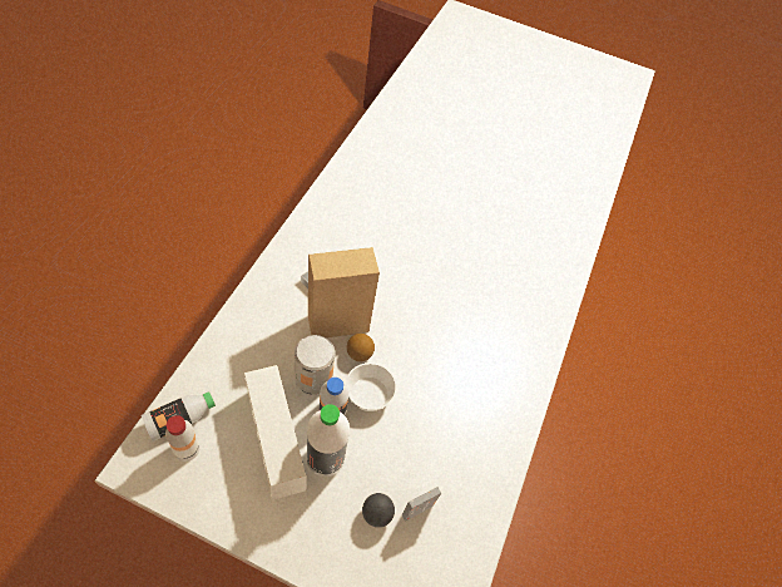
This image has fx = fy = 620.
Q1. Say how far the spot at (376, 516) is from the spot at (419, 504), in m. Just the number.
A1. 0.076

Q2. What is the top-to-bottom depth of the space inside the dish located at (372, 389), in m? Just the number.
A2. 0.035

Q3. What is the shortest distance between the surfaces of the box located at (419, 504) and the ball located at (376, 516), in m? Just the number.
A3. 0.016

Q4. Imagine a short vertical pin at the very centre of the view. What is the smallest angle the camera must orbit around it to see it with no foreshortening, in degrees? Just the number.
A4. 55

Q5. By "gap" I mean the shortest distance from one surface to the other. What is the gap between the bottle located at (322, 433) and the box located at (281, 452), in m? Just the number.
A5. 0.014

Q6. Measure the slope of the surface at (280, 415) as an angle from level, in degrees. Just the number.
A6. 0

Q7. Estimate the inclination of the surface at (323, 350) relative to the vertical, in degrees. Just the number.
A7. 90

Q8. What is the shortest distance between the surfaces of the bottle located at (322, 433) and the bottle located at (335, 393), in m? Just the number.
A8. 0.037

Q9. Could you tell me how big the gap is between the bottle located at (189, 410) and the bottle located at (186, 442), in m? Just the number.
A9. 0.010

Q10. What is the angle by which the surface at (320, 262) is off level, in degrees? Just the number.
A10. 0

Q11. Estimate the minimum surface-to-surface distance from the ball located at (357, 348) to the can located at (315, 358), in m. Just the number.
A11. 0.042

